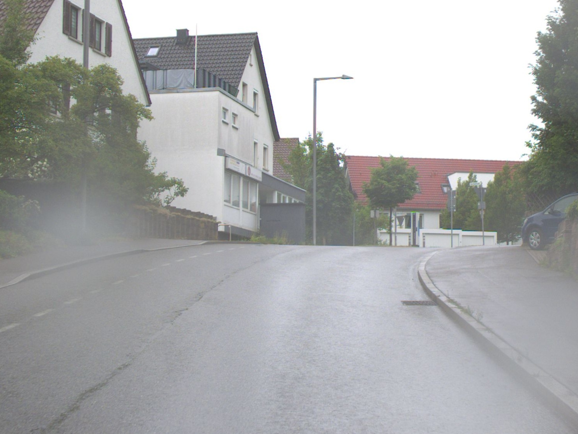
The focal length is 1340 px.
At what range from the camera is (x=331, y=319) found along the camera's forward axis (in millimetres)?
17178

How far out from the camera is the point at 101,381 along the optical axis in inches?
435

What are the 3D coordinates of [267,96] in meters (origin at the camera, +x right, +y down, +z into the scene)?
(-1.15, -6.35, 71.32)

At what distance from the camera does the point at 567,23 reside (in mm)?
39892

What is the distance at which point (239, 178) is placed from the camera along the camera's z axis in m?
60.2

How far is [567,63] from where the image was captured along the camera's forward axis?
135 ft

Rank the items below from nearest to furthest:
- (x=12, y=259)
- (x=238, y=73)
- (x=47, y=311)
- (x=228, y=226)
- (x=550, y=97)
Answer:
1. (x=47, y=311)
2. (x=12, y=259)
3. (x=550, y=97)
4. (x=228, y=226)
5. (x=238, y=73)

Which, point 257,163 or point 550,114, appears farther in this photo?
point 257,163

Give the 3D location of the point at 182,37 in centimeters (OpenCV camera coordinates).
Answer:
(-567, -947, 7100)

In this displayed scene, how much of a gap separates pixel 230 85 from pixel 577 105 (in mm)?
27780

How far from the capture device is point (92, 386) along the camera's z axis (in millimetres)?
10917

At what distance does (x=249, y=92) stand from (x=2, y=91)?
35.6m

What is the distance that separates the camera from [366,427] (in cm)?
910

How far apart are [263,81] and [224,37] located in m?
3.12

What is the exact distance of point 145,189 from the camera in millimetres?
41226

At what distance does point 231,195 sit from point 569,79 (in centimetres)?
2437

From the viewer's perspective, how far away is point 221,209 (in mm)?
59512

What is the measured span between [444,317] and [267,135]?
53.3 metres

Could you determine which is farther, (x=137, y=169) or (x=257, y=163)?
(x=257, y=163)

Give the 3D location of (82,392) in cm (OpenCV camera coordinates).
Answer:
(-160, 135, 1042)

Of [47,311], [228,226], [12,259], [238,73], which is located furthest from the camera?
[238,73]

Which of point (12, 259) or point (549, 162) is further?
point (549, 162)

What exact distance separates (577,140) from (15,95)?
52.2 feet
